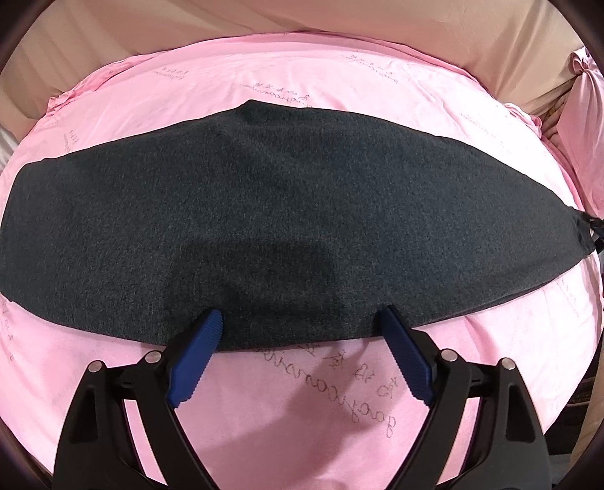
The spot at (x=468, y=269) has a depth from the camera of 14cm.
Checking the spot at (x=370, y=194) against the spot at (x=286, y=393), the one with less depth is the spot at (x=286, y=393).
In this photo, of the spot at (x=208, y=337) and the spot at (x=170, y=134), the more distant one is the spot at (x=170, y=134).
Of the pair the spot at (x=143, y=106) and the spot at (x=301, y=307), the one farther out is the spot at (x=143, y=106).
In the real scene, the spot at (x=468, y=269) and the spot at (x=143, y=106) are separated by 41cm, point to point.
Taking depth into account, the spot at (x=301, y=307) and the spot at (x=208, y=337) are 5cm apart.
